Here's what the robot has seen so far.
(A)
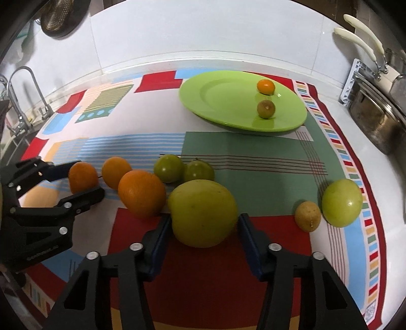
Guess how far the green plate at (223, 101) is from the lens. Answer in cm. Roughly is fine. About 24cm
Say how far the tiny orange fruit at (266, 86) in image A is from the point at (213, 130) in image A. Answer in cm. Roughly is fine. About 15cm
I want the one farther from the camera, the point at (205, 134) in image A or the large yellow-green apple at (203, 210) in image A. The point at (205, 134) in image A
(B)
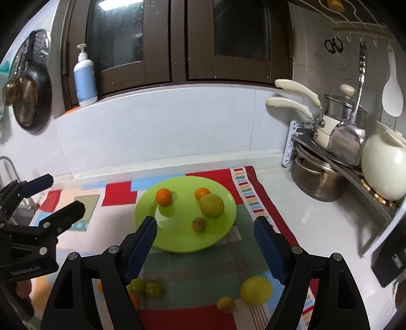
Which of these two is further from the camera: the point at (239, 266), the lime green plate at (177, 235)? The lime green plate at (177, 235)
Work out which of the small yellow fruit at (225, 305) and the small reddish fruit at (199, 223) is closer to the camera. The small yellow fruit
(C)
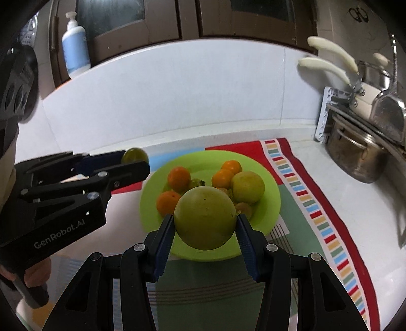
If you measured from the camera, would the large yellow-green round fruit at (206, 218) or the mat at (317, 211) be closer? The large yellow-green round fruit
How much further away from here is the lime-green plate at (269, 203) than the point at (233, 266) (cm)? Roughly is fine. About 5cm
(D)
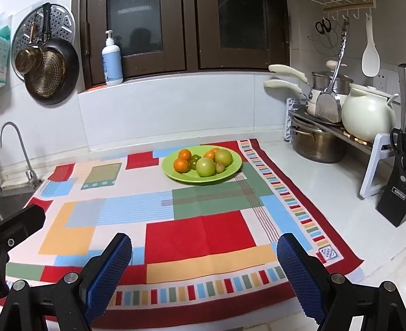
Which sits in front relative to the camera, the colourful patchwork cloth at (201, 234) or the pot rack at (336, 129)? The colourful patchwork cloth
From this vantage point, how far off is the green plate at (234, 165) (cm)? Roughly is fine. About 54cm
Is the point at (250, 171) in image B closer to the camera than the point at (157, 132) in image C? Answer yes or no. No
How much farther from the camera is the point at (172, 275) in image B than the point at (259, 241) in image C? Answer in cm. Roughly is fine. 14cm
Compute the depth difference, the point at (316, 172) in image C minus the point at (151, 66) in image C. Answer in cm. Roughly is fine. About 4cm
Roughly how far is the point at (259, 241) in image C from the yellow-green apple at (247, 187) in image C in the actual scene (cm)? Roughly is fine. About 13cm
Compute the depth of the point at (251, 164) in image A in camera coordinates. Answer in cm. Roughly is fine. About 17cm
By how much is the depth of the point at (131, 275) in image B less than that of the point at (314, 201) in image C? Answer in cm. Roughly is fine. 16cm
